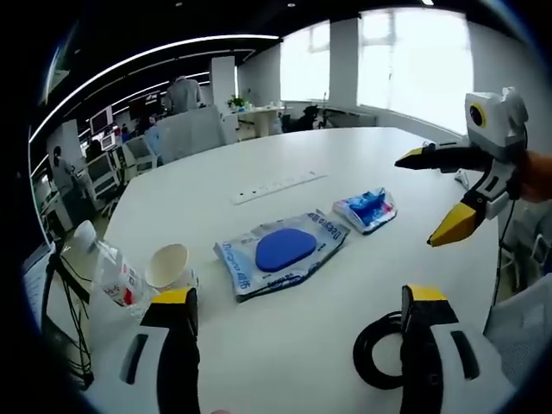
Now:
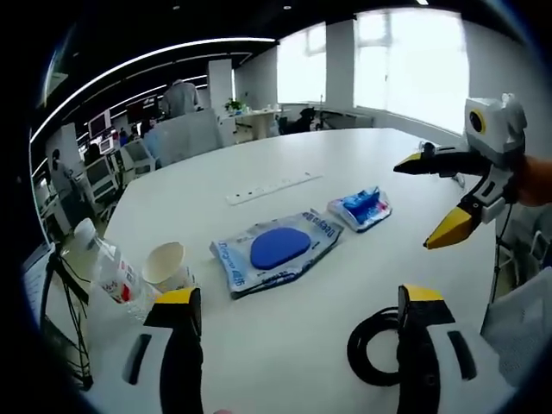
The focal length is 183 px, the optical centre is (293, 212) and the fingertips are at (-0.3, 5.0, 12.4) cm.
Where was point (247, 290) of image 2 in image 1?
[253, 293]
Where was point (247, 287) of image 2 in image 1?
[253, 290]
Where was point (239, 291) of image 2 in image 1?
[244, 294]
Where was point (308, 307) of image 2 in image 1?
[314, 310]
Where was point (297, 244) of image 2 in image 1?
[303, 246]
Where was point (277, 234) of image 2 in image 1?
[282, 235]
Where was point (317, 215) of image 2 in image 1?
[323, 216]
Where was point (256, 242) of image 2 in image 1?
[261, 244]
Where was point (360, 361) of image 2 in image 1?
[365, 364]
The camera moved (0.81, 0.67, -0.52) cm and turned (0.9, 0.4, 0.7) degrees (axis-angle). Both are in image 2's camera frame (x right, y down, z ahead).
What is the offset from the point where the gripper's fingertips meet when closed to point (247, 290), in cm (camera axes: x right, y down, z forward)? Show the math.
Match in image 1: (253, 293)
Lens distortion: small
Without the rotation = (253, 293) rotated by (-0.9, -0.4, -0.7) degrees = (252, 297)
Disparity in y = 297 - 290 = 7 px, too small to triangulate
Depth ≈ 24.2 cm
Right of the camera ≈ -6.6 cm
Down from the camera ≈ 11.2 cm
Offset = (right, down, depth) - fingertips = (-6.6, 11.2, 24.2) - (-0.3, 5.0, 12.4) = (-6.3, 6.2, 11.8) cm
Would the fingertips close on that exact spot? no
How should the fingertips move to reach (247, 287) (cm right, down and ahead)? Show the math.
Match in image 1: (253, 290)
Lens distortion: small
Without the rotation = (253, 290) rotated by (-0.9, -0.4, -0.7) degrees = (252, 294)
Disparity in y = 294 - 287 = 7 px, too small to triangulate
Depth ≈ 24.1 cm
Right of the camera ≈ -6.5 cm
Down from the camera ≈ 10.7 cm
Offset = (right, down, depth) - fingertips = (-6.5, 10.7, 24.1) - (-0.3, 5.0, 12.4) = (-6.2, 5.7, 11.7) cm
Would the fingertips close on that exact spot? no
